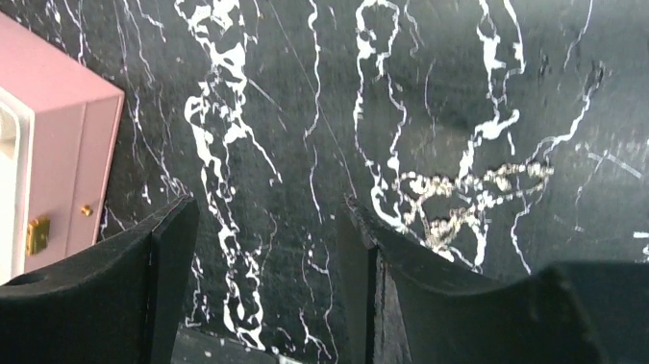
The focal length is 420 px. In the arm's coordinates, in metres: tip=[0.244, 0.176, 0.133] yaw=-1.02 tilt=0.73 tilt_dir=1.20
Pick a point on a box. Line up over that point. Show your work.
Box: at (3, 115)
Where the gripper would land: (365, 129)
Gap right in the picture ≈ -0.221 m
Gap up in the picture ≈ 0.004 m
Picture right, in the arm's axes = (cos(yaw), sin(yaw)) = (cos(-1.02), sin(-1.02)) = (0.523, -0.852)
Picture up, in the arm's axes = (-sin(yaw), cos(yaw)) = (0.852, 0.523)
Move = gap right * picture right + gap up * picture up = -0.221 * (0.523, -0.852) + 0.004 * (0.852, 0.523) = (-0.112, 0.190) m
Target = tip + move = (0.244, 0.176) + (-0.112, 0.190) = (0.132, 0.366) m
Length of the move = sqrt((-0.112)^2 + 0.190^2) = 0.221 m
Already lined up (within 0.02 m)? 0.221 >= 0.02, so no
